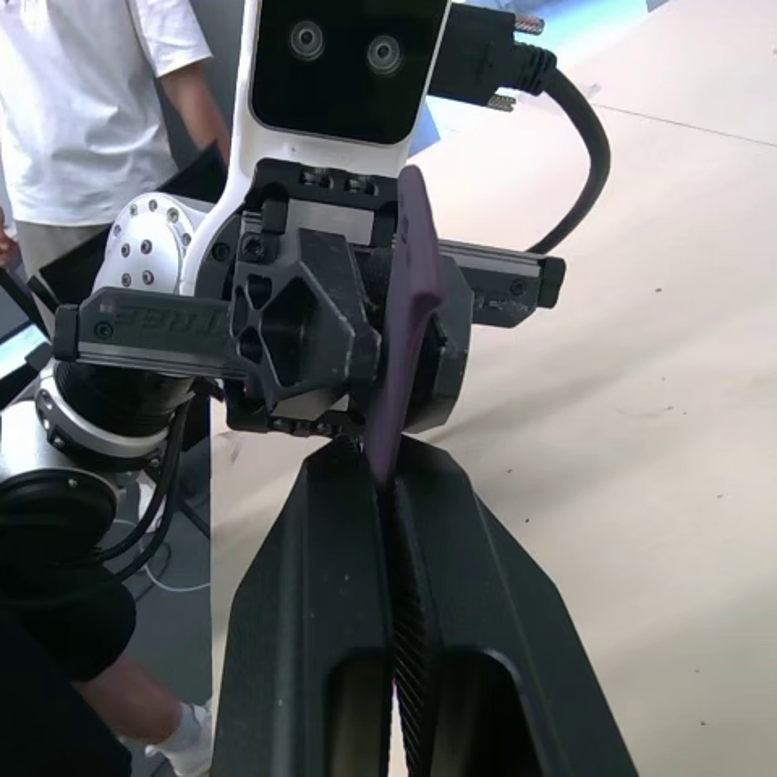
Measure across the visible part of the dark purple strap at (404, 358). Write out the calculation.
Physical span ≈ 3.6 cm
Endpoints: (388, 480), (427, 195)
Span in pixels = √((427 − 388)² + (480 − 195)²) = 288 px
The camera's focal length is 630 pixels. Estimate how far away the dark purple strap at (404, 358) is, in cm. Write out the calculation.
Depth = focal length × physical span ÷ span in pixels = 630 × 3.6 ÷ 288 = 7.9 cm
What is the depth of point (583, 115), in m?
0.170
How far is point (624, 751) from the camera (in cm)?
5.4
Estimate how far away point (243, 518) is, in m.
0.360
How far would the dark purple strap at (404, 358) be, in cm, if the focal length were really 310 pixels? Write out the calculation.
Depth = focal length × physical span ÷ span in pixels = 310 × 3.6 ÷ 288 = 3.9 cm
